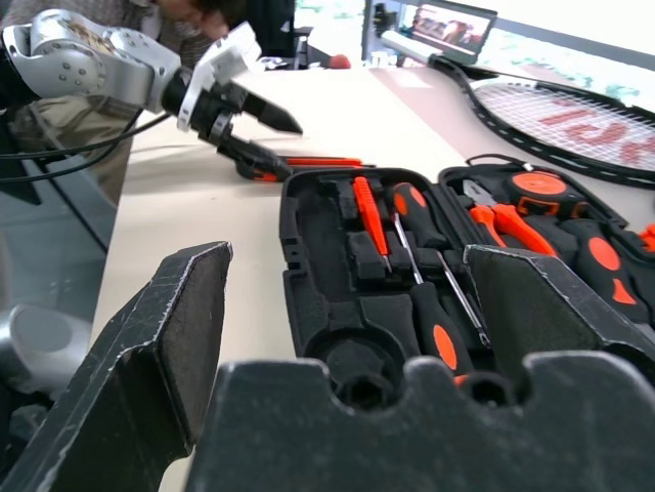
**Question:** Where along the depth axis is the point at (624, 383), counting from the camera? No need to be exact. Reply in plain English.
**Answer:** 5 centimeters, roughly.

**Question:** Is it the point at (216, 46) or the point at (190, 405) that's farther from the camera? Reply in plain English.
**Answer:** the point at (216, 46)

**Question:** Can you tell how far the point at (238, 226) is from the camera? No need to be exact. Reply in plain English.
**Answer:** About 36 centimeters from the camera.

